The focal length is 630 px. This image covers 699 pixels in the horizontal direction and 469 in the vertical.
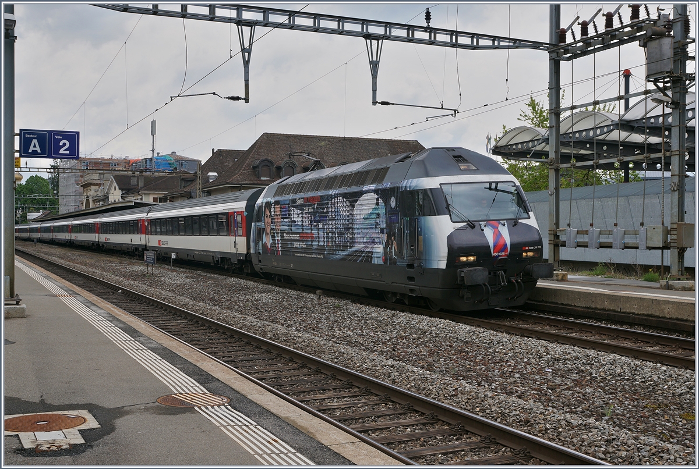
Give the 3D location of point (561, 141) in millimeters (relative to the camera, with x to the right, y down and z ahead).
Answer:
(7447, -3288, 22328)

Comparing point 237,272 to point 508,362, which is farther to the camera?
point 237,272

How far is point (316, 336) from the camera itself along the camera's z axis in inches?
452

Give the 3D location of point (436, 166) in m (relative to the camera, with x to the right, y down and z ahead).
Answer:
(1.74, -1.37, 12.70)

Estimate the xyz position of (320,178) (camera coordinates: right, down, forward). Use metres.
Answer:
(-0.79, -1.49, 16.95)

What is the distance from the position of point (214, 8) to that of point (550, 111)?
9941mm

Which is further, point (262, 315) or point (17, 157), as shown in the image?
point (17, 157)

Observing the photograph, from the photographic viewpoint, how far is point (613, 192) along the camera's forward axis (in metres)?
23.2

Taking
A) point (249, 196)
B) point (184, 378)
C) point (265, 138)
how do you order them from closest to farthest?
point (184, 378), point (249, 196), point (265, 138)

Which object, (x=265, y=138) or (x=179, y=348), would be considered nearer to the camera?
(x=179, y=348)

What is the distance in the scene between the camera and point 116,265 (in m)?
33.1

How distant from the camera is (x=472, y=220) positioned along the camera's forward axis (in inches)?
484

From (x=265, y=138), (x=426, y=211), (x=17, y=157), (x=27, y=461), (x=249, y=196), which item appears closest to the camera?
(x=27, y=461)

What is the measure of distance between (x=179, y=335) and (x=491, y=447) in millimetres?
7671

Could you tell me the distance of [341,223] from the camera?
15.5 m

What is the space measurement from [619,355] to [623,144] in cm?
1460

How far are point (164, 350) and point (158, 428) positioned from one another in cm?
411

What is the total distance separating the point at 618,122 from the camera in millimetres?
18812

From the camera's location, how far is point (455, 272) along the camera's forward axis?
39.0ft

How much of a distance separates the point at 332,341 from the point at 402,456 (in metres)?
5.66

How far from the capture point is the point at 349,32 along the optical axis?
16484 mm

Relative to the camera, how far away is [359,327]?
12047 mm

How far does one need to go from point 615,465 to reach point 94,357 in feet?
22.8
